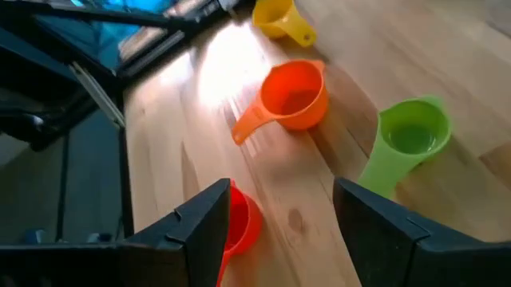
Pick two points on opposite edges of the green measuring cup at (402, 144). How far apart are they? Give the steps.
Actual size ≈ 6.0 cm
Opposite edges: (378, 119), (419, 162)
Apparent size = √((419 - 378)² + (162 - 119)²) = 59 px
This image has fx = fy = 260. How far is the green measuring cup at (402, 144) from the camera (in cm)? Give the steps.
Distance = focal length · actual size / apparent size = 260 · 6.0 / 59 = 26.4 cm
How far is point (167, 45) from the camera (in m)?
0.560
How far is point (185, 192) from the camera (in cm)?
39.9
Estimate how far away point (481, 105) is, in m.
0.276
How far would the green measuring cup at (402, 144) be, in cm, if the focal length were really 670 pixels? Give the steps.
Distance = focal length · actual size / apparent size = 670 · 6.0 / 59 = 68.1 cm
